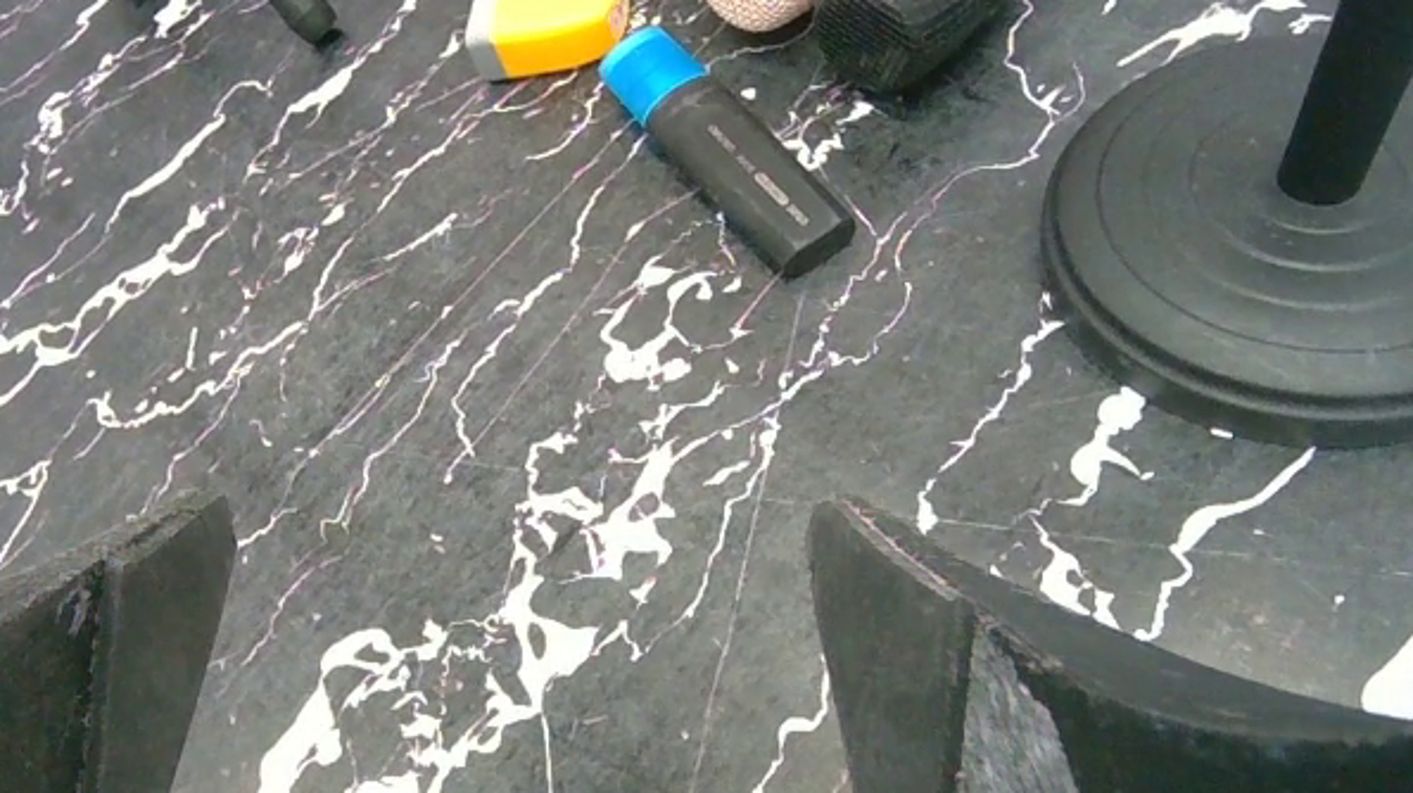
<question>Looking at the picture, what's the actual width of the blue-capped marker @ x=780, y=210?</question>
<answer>2.6 cm.</answer>
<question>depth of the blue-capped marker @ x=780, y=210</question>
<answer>28.6 cm.</answer>
